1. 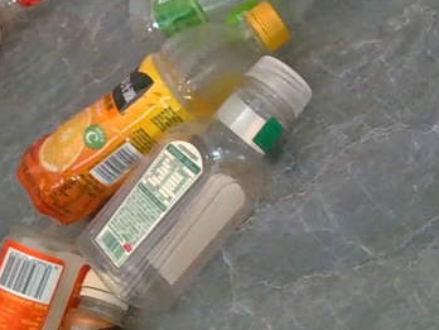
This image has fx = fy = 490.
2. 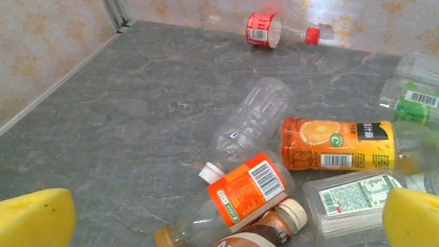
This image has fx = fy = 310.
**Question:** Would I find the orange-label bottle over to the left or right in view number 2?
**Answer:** Right

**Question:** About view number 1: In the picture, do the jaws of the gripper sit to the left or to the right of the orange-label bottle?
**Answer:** Right

